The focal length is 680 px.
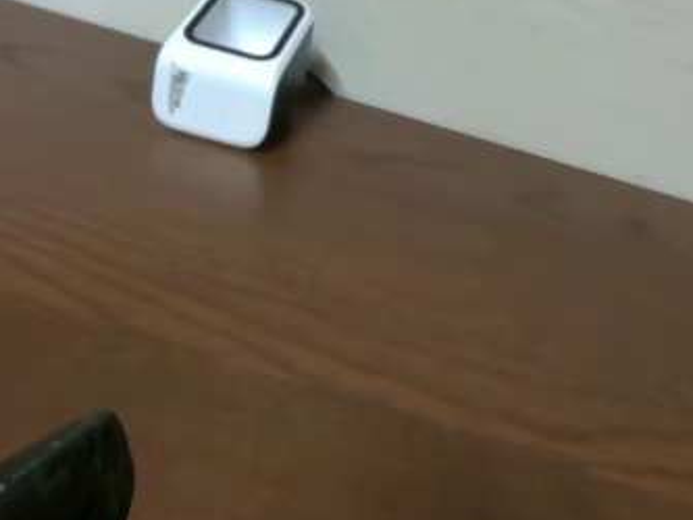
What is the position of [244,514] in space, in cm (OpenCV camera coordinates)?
(-3.8, 9.9, 27.9)

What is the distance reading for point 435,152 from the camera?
57.3 centimetres

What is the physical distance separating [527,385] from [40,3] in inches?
23.60

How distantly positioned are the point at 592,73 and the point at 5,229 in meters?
0.44

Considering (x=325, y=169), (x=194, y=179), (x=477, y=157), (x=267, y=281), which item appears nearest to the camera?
(x=267, y=281)

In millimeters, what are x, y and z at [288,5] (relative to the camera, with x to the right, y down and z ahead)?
(-45, -203, 539)

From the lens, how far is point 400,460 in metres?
0.31

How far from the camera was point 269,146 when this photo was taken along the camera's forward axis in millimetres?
530

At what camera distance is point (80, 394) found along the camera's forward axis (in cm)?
31.8

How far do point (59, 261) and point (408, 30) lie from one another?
346 mm

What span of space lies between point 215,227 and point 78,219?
76mm

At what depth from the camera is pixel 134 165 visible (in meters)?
0.48

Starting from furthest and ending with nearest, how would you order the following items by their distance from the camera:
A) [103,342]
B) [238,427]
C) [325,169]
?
[325,169] → [103,342] → [238,427]

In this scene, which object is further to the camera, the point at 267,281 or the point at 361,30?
the point at 361,30

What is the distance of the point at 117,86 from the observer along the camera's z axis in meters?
0.57

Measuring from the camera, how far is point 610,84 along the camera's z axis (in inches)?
21.52

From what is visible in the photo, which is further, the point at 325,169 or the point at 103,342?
the point at 325,169

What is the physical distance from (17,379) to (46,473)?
0.26 metres

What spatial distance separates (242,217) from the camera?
1.470 ft

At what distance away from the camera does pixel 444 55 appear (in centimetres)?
58.2

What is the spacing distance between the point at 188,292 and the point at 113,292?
3.6 cm

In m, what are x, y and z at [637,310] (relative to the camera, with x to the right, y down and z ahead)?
(0.194, 0.035, 0.430)
